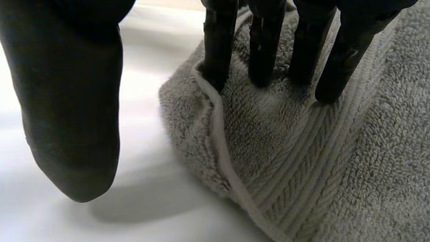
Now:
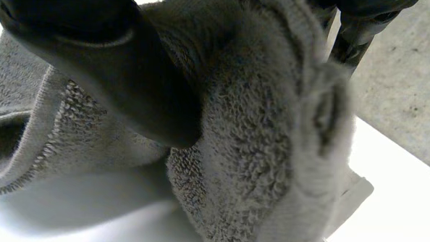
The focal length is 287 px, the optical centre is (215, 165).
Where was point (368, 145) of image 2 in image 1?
out of view
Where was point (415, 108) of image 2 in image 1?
out of view
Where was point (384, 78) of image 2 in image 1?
out of view
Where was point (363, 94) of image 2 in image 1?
out of view
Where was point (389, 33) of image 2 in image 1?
out of view
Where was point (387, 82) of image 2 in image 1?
out of view
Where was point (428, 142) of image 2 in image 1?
out of view
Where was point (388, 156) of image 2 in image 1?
out of view
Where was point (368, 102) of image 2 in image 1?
out of view
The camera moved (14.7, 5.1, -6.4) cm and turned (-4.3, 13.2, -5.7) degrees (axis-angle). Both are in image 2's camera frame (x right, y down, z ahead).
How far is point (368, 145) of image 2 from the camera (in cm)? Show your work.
In image 1: out of view, so can't triangulate
Depth by eye ≈ 54.7 cm
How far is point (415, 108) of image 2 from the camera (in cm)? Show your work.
In image 1: out of view, so can't triangulate
Depth by eye ≈ 59.2 cm
